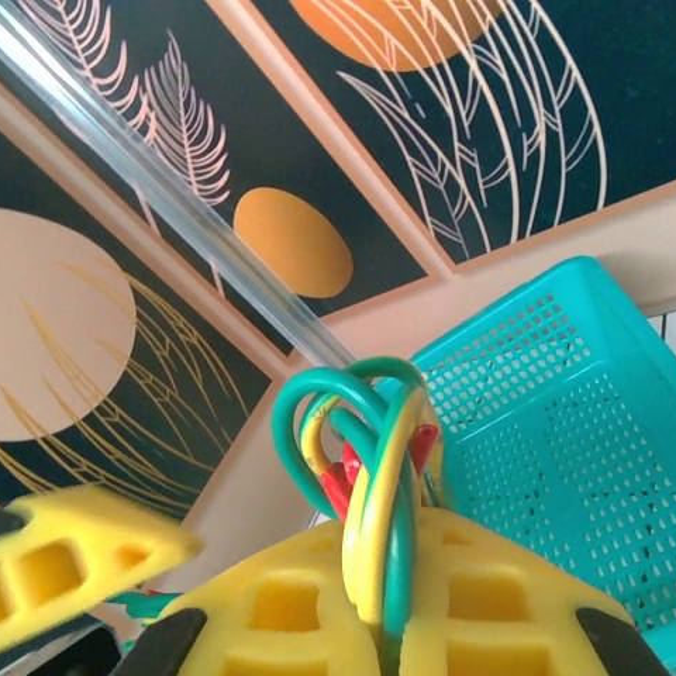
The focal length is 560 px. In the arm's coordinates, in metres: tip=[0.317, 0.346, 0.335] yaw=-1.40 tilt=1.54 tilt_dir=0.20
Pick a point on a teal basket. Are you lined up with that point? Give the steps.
Teal basket: at (590, 451)
Where the gripper would land if lowered straight down: below the image
Error right in the image ~ -0.013 m
Error up in the image ~ 0.314 m
Image right, in the arm's axes = (cos(yaw), sin(yaw)) = (cos(-1.40), sin(-1.40)) = (0.170, -0.985)
Image up, in the arm's axes = (-sin(yaw), cos(yaw)) = (0.985, 0.170)
Move = error right * image right + error up * image up = -0.013 * (0.170, -0.985) + 0.314 * (0.985, 0.170) = (0.307, 0.066) m
Target = tip + move = (0.317, 0.346) + (0.307, 0.066) = (0.624, 0.412) m
Length of the move = sqrt(0.307**2 + 0.066**2) = 0.314 m
Lined up (within 0.02 m)? 0.314 >= 0.02, so no
